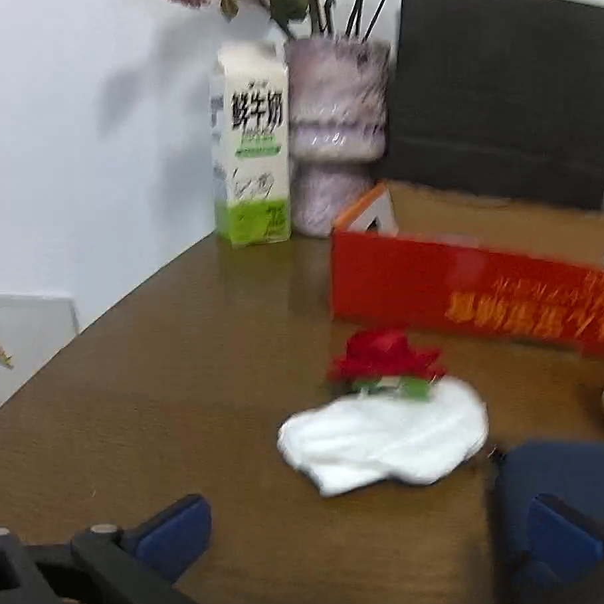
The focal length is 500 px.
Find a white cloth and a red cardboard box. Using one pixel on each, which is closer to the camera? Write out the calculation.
White cloth: at (355, 442), depth ~ 22.8 cm
Red cardboard box: at (425, 258), depth ~ 33.1 cm
Comparison: 22.8 < 33.1
Answer: white cloth
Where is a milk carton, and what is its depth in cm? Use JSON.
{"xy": [248, 90], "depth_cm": 44.8}
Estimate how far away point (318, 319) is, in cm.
37.5
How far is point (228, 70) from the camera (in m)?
0.43
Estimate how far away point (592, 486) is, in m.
0.19
